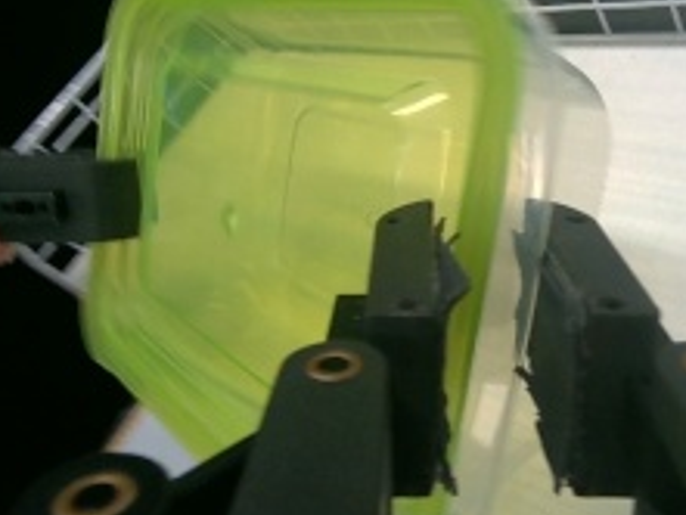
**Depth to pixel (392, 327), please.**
about 72 millimetres

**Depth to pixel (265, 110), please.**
about 191 millimetres

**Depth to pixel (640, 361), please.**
about 71 millimetres

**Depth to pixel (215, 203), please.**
about 204 millimetres

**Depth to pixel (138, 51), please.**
about 203 millimetres

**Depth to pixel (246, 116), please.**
about 195 millimetres

